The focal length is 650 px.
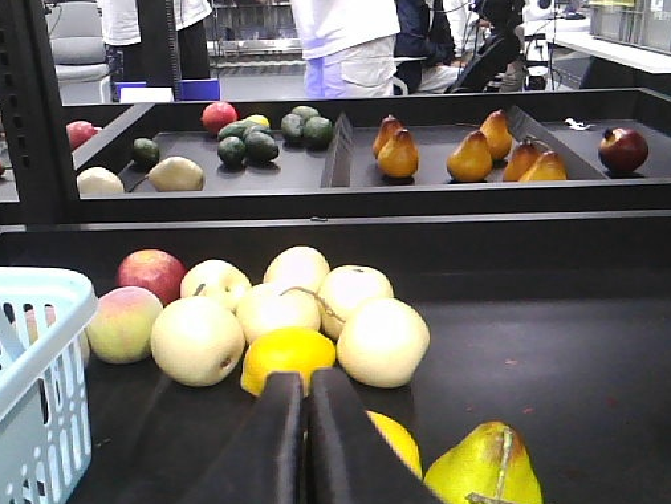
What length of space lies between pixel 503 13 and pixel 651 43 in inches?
19.60

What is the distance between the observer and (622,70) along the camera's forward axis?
2364 mm

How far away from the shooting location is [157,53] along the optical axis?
206.8cm

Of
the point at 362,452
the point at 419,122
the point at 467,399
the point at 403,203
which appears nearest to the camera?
the point at 362,452

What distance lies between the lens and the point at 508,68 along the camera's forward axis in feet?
8.325

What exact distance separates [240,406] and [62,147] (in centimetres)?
47.8

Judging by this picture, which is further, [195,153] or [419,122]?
[419,122]

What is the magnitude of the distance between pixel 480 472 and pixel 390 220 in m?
0.451

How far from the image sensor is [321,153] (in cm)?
140.2

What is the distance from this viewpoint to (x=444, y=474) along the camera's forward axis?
0.430 meters

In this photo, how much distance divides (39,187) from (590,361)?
674 millimetres

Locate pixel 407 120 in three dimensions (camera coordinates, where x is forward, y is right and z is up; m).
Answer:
(1.596, 0.172, 0.318)

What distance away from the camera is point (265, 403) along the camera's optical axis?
102 mm

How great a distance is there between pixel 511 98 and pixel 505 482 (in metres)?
1.310

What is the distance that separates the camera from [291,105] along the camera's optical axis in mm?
1574

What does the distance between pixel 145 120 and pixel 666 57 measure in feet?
5.347

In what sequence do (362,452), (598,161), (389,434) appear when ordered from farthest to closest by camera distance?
1. (598,161)
2. (389,434)
3. (362,452)

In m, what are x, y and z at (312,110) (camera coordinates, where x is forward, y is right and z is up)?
(1.507, -0.055, 0.324)

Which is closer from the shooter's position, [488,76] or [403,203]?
[403,203]

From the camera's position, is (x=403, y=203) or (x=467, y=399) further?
(x=403, y=203)

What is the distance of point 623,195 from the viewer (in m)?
0.927

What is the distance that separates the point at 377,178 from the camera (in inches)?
47.96

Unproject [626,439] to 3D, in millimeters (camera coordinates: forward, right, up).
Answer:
(547, 233, -151)
